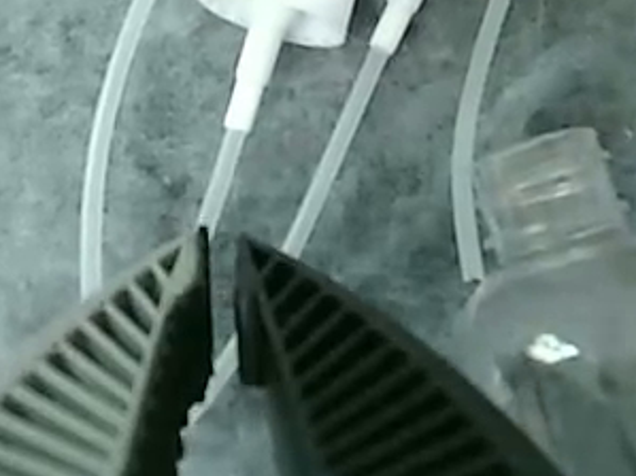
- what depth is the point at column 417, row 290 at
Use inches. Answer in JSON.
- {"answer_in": 6.1}
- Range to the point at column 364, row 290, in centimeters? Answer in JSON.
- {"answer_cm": 15.6}
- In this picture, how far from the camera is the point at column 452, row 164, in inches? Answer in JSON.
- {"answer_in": 6.1}
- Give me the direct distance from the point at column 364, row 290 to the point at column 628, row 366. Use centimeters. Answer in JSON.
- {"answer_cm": 4.1}
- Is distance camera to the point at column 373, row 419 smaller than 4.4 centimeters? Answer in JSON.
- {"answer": false}
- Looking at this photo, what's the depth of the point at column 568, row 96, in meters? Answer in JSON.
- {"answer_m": 0.154}
